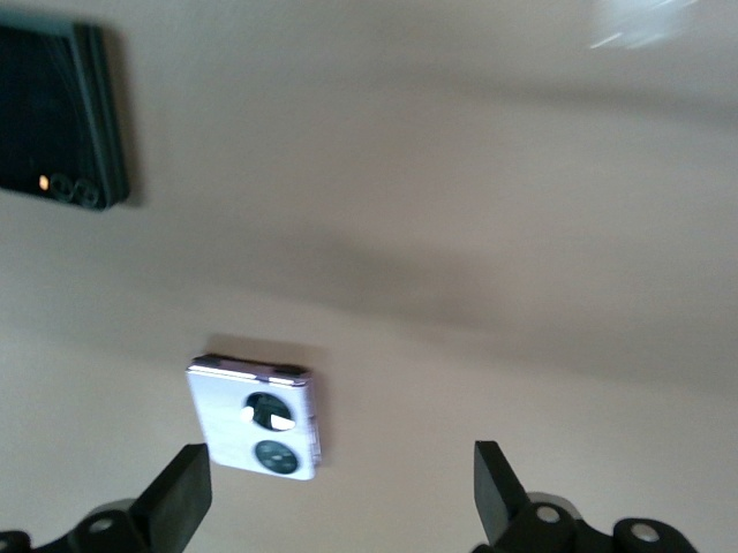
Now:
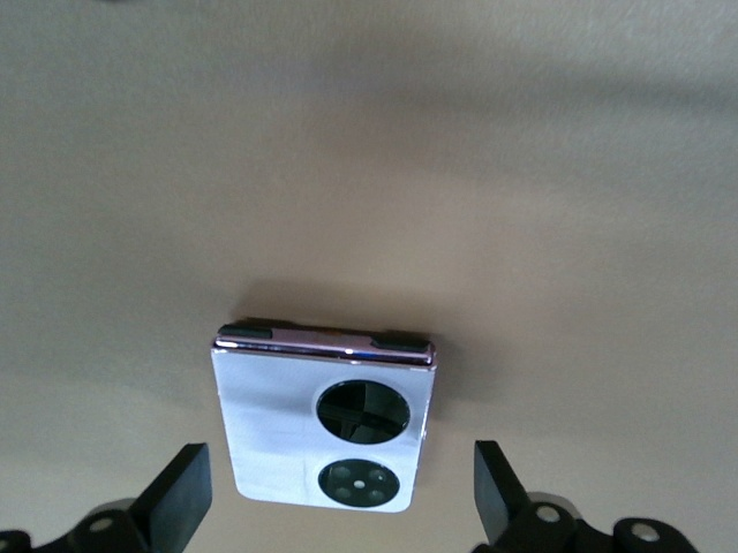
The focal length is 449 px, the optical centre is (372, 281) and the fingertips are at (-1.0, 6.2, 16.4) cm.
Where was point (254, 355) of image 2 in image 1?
[209, 376]
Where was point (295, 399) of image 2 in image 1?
[232, 402]
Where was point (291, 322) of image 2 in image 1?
[232, 356]
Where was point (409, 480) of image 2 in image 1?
[307, 458]
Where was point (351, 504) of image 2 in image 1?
[275, 471]
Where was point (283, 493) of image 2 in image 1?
[236, 461]
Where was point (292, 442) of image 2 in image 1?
[235, 428]
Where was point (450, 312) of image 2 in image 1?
[321, 354]
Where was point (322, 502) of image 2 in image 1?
[258, 469]
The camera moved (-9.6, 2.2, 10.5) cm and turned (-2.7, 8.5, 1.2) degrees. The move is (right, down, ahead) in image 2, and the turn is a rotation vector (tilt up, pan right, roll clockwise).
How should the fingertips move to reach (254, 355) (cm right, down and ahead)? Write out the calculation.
Same point in image 1: (209, 376)
Lens distortion: small
With the camera's turn undone = (209, 376) rotated by (2.7, -8.5, -1.2) degrees = (133, 364)
Disparity in x = 133 - 254 = -121 px
Pixels from centre = 133 - 372 = -239 px
Depth = (focal length · move right - pixels from centre · move ahead) / disparity = (449 · (-9.6) - (-239) · 10.5) / (-121) = (-4310.4 - (-2509.5)) / (-121) = -1800.9 / (-121) = 14.9 cm
Right of the camera = (x - centre x) · depth / focal length = (254 - 372) · 14.9 / 449 = -3.9 cm
Down from the camera = (y - centre y) · depth / focal length = (355 - 281) · 14.9 / 449 = 2.5 cm
From the fingertips = (right, down, depth) - fingertips = (-3.9, 2.5, 14.9) - (-1.0, 6.2, 16.4) = (-2.9, -3.7, -1.5) cm
Between the fingers? no
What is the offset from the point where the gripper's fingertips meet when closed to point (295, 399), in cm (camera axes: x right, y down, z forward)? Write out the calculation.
Same point in image 1: (232, 402)
Lens distortion: small
With the camera's turn undone = (232, 402) rotated by (2.7, -8.5, -1.2) degrees = (160, 390)
Disparity in x = 160 - 295 = -135 px
Pixels from centre = 160 - 372 = -212 px
Depth = (focal length · move right - pixels from centre · move ahead) / disparity = (449 · (-9.6) - (-212) · 10.5) / (-135) = (-4310.4 - (-2226)) / (-135) = -2084.4 / (-135) = 15.4 cm
Right of the camera = (x - centre x) · depth / focal length = (295 - 372) · 15.4 / 449 = -2.6 cm
Down from the camera = (y - centre y) · depth / focal length = (399 - 281) · 15.4 / 449 = 4.0 cm
From the fingertips = (right, down, depth) - fingertips = (-2.6, 4.0, 15.4) - (-1.0, 6.2, 16.4) = (-1.6, -2.2, -1.0) cm
Between the fingers? no
